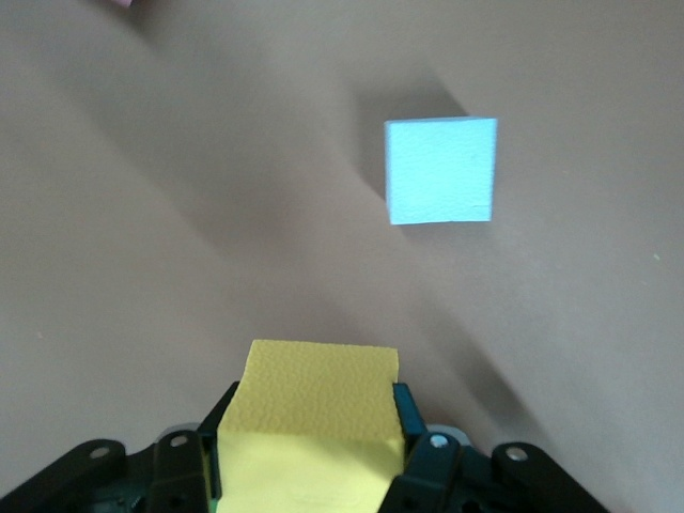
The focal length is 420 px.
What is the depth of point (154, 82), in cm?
28.8
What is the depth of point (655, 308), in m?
0.327
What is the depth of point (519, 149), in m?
0.292
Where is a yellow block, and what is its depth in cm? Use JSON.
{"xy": [312, 440], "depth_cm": 11.4}
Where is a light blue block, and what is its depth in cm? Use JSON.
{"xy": [440, 159], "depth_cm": 23.8}
